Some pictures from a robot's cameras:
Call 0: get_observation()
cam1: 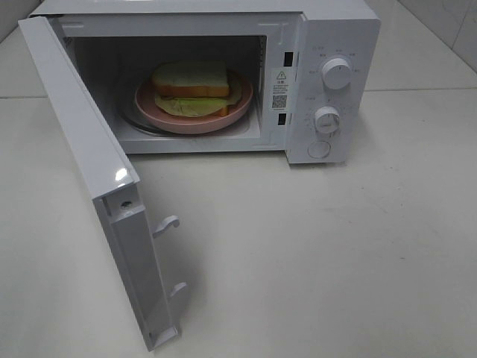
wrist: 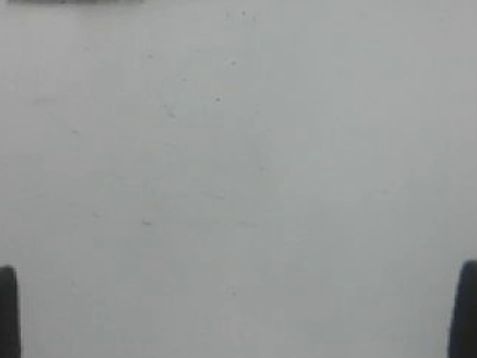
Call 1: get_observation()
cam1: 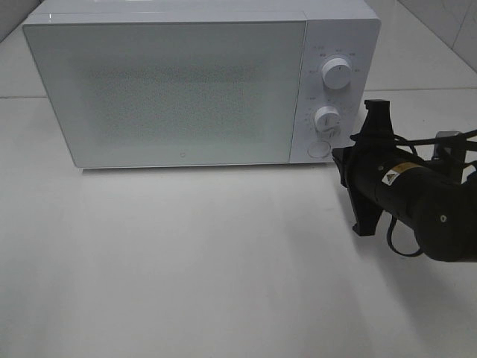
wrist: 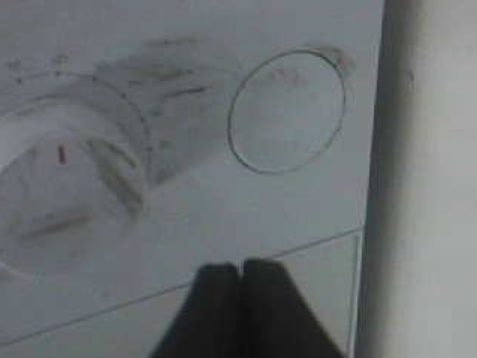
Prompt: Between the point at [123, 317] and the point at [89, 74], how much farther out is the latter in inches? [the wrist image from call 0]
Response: 3.9

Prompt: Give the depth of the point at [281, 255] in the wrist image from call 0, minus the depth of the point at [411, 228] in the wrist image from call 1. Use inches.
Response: 6.7

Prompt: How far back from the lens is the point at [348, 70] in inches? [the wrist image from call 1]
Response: 7.9

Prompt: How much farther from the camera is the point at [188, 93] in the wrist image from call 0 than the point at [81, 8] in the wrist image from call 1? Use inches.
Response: 12.5

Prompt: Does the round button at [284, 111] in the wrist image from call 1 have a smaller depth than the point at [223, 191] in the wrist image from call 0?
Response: Yes

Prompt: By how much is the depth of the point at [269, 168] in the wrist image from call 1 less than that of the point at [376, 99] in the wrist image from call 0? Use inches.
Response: 10.8

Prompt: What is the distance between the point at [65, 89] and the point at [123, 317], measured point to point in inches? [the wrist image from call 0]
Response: 6.5

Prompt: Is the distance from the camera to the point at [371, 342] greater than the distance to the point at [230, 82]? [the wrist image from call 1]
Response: Yes

